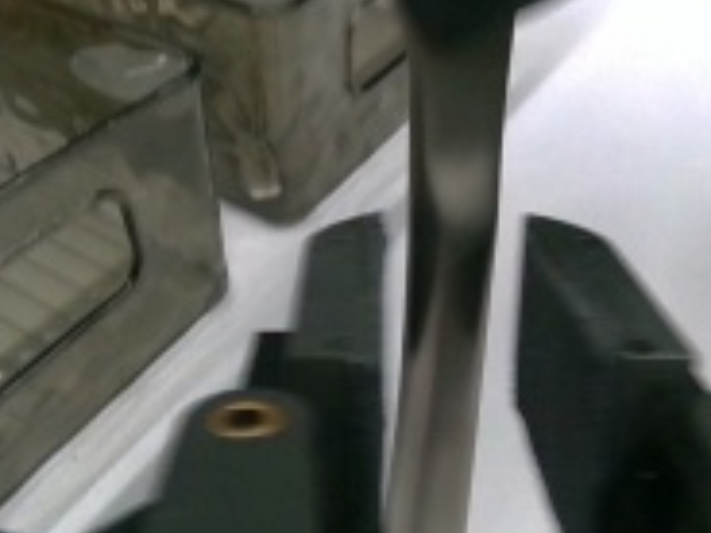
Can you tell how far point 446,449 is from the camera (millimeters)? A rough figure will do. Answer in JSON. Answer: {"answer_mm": 89}
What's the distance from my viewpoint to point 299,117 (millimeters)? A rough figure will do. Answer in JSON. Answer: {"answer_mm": 250}
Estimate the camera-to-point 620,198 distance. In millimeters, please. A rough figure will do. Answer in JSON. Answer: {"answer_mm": 282}
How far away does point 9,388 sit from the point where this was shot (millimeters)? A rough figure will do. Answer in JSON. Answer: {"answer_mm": 186}
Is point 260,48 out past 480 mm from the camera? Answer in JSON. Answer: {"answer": false}
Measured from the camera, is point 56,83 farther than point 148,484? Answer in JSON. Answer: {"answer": true}
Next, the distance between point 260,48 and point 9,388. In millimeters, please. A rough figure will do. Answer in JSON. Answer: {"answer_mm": 108}
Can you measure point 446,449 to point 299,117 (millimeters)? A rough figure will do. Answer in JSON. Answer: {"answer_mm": 175}
